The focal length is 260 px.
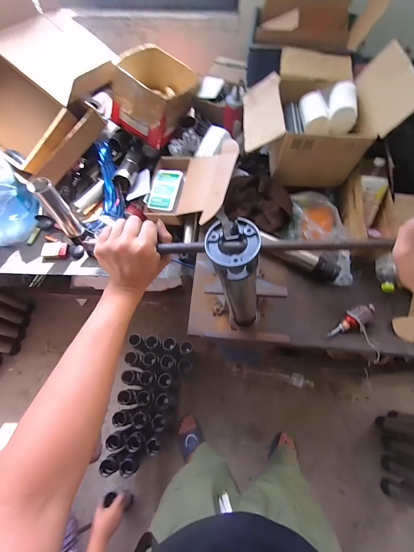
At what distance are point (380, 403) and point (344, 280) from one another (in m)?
0.942

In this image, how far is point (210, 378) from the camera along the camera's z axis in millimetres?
1382

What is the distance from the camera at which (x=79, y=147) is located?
94.7 cm

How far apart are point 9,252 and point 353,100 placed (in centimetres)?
137.4

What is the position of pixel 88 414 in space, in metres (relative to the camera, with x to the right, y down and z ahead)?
(-0.131, 0.153, 0.281)

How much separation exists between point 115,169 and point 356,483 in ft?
5.992

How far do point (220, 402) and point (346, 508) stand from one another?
739 millimetres

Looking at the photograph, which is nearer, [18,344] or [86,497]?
[86,497]

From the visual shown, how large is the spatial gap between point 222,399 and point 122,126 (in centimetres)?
137.3

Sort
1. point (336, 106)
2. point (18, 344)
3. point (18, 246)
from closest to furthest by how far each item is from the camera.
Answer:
1. point (336, 106)
2. point (18, 246)
3. point (18, 344)

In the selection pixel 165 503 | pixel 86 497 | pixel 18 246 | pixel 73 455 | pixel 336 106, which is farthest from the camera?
pixel 86 497

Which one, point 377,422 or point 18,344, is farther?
point 18,344

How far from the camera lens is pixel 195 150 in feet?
3.290

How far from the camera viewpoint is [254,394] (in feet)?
4.348

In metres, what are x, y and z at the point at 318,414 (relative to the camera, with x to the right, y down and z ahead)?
(0.561, 0.699, 1.285)

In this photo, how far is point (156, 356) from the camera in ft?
3.637

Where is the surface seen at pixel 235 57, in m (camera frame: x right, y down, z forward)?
(0.136, -1.057, 1.233)

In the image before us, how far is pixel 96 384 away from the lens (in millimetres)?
298

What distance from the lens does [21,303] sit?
4.691 feet

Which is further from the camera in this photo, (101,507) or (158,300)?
(158,300)

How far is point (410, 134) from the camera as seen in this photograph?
805 millimetres

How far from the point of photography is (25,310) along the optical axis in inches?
57.58

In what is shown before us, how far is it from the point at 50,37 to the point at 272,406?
6.258ft
